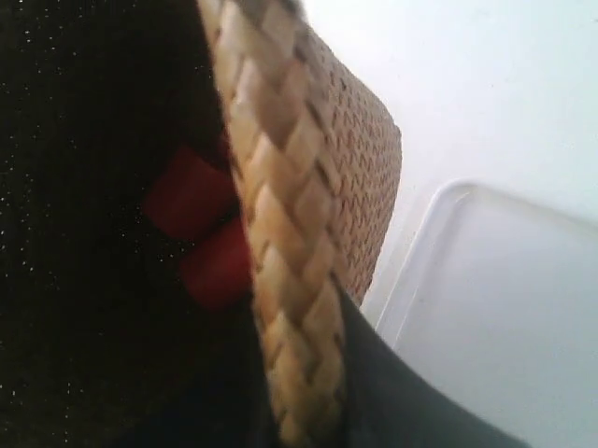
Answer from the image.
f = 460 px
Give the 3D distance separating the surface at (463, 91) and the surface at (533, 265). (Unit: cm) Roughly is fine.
16 cm.
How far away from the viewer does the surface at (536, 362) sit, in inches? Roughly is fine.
13 in.
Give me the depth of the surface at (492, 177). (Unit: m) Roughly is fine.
0.38 m.
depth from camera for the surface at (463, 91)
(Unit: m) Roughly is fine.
0.42 m.
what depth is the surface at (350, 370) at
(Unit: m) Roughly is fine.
0.08 m.
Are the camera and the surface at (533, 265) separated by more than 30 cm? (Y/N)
Y.
